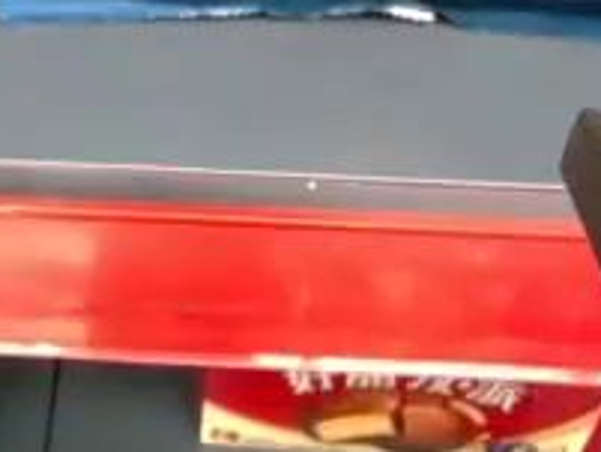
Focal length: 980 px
Q1. What's the distance from my viewpoint to point (x=58, y=130), in m? Just the number.
A1. 0.244

Q2. What depth would a depth sensor at the camera report for point (x=566, y=118), in m? Just the number.
A2. 0.270

Q3. Estimate how far point (x=536, y=109) lies from point (x=566, y=118) in the physical scene. (in m) Just the number.
A3. 0.008

Q4. Is point (x=536, y=109) less than 0.4 m from the camera?
A4. Yes.

Q5. If I drew a straight line from point (x=438, y=109) to point (x=76, y=157), how long would it be, in m? Just the number.
A5. 0.097

